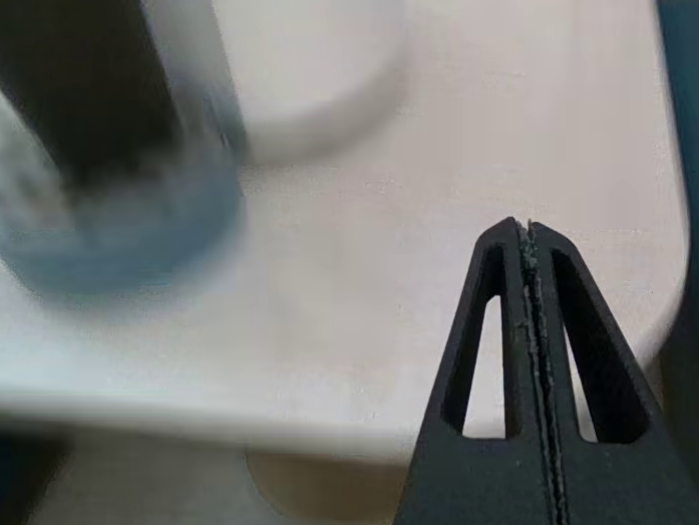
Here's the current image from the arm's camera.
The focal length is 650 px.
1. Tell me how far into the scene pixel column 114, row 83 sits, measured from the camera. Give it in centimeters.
It's about 30.1cm away.
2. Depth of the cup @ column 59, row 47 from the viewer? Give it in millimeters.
279mm.
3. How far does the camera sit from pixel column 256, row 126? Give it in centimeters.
Depth: 38.7cm.
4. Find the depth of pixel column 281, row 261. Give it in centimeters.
Roughly 35.2cm from the viewpoint.
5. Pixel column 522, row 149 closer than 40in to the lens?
Yes
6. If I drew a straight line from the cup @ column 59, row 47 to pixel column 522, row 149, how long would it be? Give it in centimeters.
About 25.1cm apart.
